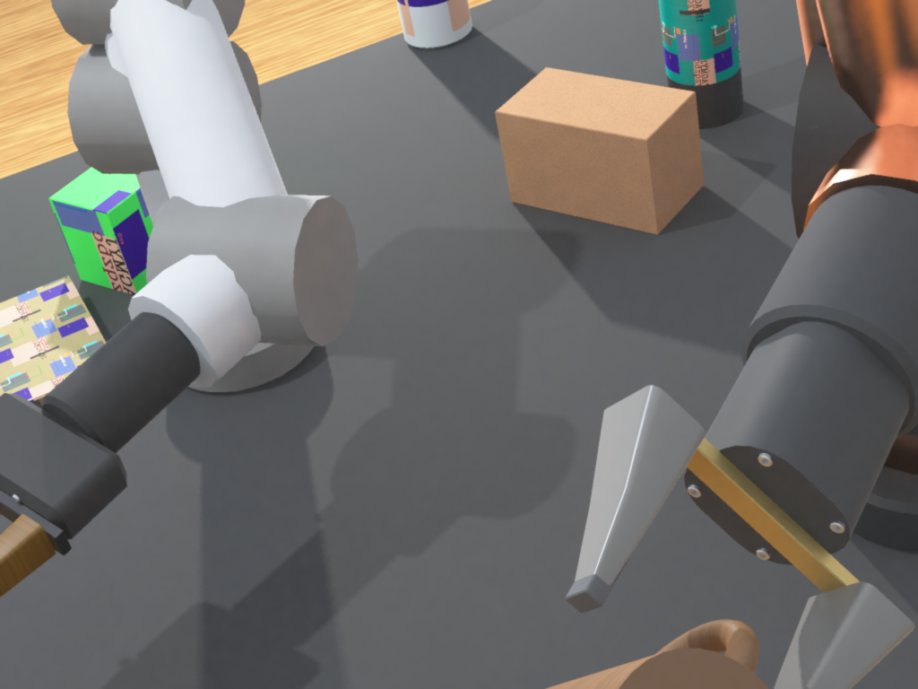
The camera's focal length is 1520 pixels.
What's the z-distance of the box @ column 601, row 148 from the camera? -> 111.2 cm
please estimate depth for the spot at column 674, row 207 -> 114.2 cm
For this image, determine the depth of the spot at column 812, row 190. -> 62.2 cm
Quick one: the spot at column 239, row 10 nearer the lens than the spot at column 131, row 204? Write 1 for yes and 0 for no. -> 1
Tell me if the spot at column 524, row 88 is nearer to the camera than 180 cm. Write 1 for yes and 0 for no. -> 1
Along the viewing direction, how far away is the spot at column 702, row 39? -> 119.1 cm
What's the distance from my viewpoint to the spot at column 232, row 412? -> 105.2 cm
